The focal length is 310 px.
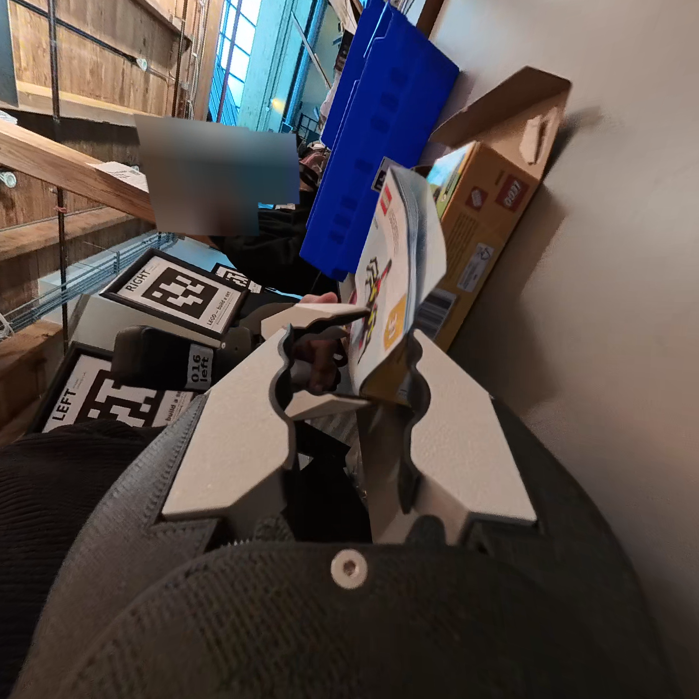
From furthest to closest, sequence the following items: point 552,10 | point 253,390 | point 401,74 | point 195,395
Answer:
1. point 195,395
2. point 401,74
3. point 552,10
4. point 253,390

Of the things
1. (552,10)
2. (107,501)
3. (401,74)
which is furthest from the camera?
(401,74)

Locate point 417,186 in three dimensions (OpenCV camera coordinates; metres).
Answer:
(0.036, -0.087, 0.167)

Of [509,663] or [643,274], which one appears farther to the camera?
[643,274]

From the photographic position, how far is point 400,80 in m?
0.355

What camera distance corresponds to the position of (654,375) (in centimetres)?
9.6

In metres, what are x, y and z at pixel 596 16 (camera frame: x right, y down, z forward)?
(0.138, -0.185, 0.175)

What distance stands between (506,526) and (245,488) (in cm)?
5.3

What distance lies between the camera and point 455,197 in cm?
16.3

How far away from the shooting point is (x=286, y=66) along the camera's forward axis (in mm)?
4925

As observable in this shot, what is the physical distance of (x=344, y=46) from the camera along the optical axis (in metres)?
0.934

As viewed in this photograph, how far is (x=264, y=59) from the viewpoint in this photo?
4917 millimetres

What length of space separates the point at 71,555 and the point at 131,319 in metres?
4.749

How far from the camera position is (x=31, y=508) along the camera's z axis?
25.5 cm

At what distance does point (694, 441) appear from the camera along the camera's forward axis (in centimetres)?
8.2

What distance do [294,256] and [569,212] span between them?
106.0 cm

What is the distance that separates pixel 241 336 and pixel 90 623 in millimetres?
244

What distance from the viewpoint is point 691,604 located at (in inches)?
2.89

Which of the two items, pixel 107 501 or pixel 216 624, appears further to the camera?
pixel 107 501

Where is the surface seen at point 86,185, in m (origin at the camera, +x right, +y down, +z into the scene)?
(-1.413, -0.880, 1.692)

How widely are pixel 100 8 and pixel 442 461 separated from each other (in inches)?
215.81

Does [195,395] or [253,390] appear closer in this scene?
[253,390]

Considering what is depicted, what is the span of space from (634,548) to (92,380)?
951 mm
